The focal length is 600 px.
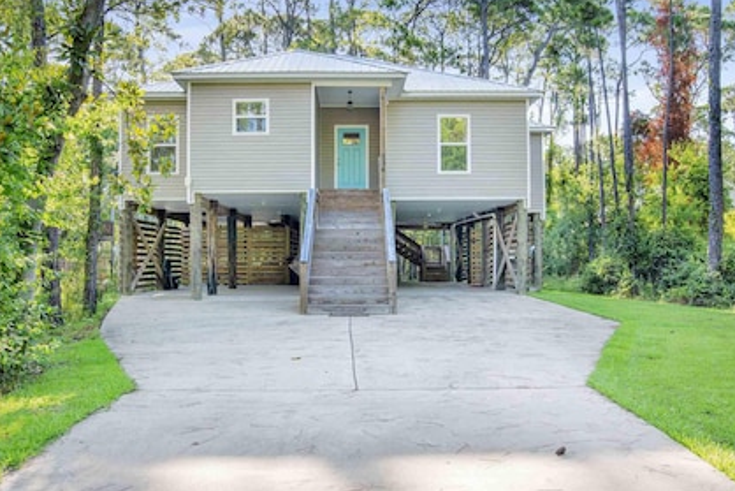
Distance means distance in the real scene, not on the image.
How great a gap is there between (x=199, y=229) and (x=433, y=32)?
20.1 meters

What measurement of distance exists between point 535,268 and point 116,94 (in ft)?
43.1

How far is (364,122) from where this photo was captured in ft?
54.6

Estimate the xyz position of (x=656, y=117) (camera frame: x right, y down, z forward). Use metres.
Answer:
(14.19, -6.30, 30.31)

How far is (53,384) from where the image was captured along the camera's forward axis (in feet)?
18.7

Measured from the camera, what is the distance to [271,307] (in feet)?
39.0

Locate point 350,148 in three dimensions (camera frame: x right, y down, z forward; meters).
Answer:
(-0.48, -2.68, 16.75)

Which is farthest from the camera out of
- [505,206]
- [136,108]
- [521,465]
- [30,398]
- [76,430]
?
[505,206]

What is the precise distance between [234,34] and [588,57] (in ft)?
53.9

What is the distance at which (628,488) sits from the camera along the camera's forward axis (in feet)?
10.3

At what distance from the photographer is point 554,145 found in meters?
36.3

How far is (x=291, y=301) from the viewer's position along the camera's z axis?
13.0 m

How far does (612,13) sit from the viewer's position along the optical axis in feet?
86.2

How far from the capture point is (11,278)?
6109 mm

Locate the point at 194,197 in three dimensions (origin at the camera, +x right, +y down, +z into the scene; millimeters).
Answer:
(-3956, -1079, 13626)

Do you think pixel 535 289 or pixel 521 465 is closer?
pixel 521 465

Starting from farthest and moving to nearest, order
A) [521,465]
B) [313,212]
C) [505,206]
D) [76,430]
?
[505,206] > [313,212] > [76,430] > [521,465]

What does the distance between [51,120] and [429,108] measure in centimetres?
1003

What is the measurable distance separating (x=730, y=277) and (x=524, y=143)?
6.30 metres

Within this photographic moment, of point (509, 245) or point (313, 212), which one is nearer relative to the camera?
point (313, 212)

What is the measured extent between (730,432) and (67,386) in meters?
5.42

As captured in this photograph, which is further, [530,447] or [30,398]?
[30,398]

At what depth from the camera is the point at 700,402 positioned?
485 centimetres
